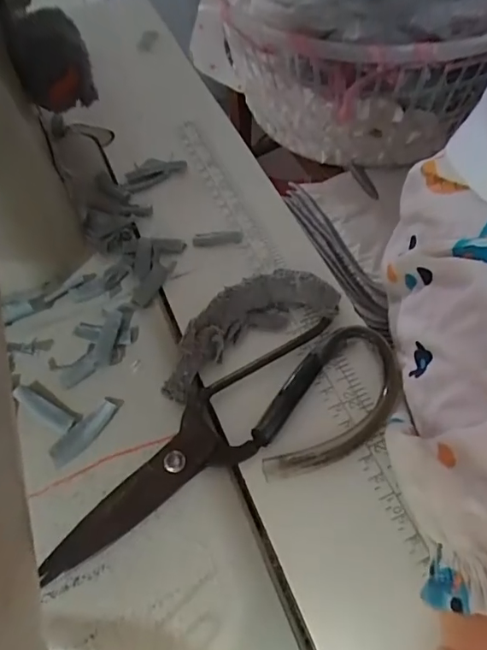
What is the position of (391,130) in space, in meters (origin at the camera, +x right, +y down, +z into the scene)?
(0.201, -0.263, 0.671)

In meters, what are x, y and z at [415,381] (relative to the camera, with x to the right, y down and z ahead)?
(0.083, 0.027, 0.238)

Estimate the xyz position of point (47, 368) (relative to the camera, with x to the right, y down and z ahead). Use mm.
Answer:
(-111, 24, 280)

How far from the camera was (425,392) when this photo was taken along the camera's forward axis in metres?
0.23

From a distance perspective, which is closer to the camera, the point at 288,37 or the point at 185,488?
the point at 185,488

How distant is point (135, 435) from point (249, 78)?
24.61 inches

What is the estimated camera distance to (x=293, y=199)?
2.388 ft

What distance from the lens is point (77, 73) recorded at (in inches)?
11.85

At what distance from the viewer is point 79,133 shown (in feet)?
1.27

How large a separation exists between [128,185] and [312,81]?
0.38 m

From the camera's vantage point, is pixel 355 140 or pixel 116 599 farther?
pixel 355 140

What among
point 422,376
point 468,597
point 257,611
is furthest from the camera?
point 422,376

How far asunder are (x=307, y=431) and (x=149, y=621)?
0.11 m

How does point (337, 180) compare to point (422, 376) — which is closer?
point (422, 376)

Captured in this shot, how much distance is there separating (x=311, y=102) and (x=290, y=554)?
1.963ft

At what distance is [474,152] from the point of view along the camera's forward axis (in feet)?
0.82

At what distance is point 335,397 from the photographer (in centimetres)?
26.4

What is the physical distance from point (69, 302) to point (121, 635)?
0.589 ft

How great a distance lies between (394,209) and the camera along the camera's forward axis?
665 millimetres

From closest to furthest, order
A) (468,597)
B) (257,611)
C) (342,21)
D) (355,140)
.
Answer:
(468,597) < (257,611) < (342,21) < (355,140)

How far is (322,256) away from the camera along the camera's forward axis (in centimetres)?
67.2

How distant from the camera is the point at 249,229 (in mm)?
327

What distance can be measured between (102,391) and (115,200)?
14.2 centimetres
